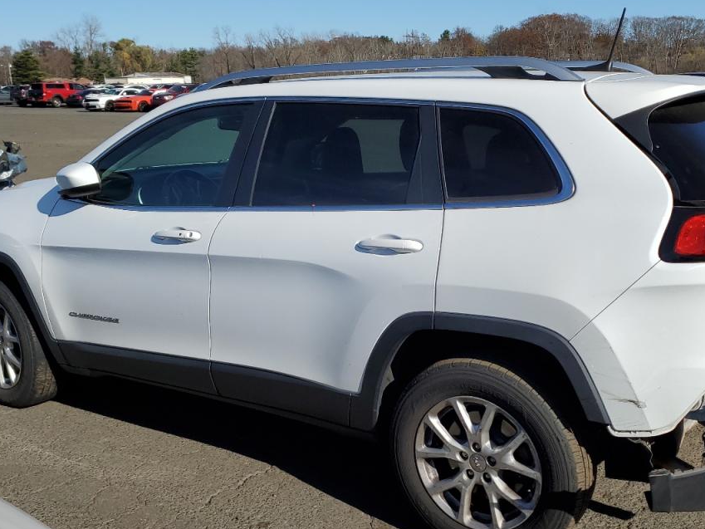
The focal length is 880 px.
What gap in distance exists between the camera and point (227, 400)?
4179 millimetres

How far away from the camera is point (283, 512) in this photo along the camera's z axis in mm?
3922

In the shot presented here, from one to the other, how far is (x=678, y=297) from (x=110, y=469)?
288 centimetres

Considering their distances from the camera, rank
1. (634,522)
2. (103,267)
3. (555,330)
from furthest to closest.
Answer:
1. (103,267)
2. (634,522)
3. (555,330)

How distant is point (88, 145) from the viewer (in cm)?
2390

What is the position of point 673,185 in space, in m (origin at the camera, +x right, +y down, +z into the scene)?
(1.13, -0.28, 3.05)

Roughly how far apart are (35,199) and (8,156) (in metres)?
4.68

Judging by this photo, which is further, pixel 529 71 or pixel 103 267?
pixel 103 267

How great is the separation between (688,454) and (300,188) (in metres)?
2.19

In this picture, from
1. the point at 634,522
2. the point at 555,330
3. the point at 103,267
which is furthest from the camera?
the point at 103,267

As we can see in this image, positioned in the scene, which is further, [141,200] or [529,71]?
[141,200]

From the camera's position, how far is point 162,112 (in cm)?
448

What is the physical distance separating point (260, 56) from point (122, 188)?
3365cm

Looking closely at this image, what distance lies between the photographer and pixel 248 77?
432 centimetres

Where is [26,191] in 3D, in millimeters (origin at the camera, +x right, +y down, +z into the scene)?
(-1855, -417, 5090)

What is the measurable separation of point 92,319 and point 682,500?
300 cm

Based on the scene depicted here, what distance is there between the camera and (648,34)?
163 ft

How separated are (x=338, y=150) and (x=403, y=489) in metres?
1.49

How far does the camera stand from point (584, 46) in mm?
34018

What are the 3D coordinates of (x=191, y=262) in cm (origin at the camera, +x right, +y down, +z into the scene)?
(-74, -1, 409)

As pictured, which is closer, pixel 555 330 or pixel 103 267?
pixel 555 330

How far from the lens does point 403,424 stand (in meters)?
3.50

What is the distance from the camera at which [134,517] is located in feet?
12.8
